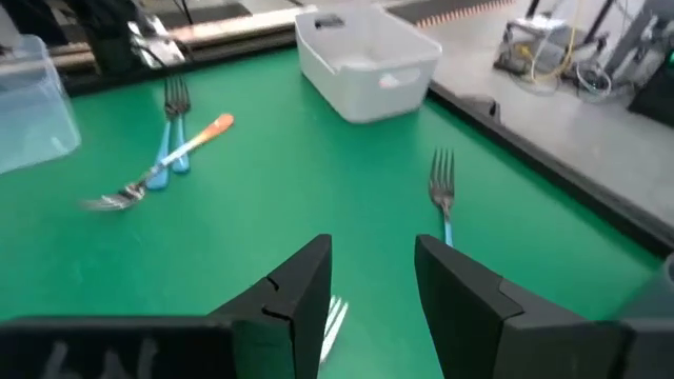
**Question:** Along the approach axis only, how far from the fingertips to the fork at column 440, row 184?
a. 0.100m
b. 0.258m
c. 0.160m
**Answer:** b. 0.258m

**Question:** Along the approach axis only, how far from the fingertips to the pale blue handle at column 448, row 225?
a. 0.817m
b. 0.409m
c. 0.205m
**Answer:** c. 0.205m

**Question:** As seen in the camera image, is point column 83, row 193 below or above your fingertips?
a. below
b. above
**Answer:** b. above

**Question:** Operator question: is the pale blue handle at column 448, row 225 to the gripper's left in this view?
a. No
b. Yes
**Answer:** a. No

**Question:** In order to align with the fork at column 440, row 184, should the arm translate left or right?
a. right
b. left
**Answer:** a. right

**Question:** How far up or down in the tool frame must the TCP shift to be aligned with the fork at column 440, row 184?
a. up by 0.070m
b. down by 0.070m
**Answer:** b. down by 0.070m

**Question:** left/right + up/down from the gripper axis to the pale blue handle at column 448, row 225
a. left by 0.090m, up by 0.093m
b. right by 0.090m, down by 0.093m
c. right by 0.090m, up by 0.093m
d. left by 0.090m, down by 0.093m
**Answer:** b. right by 0.090m, down by 0.093m

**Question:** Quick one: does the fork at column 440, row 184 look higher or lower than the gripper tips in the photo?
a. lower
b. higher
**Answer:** b. higher

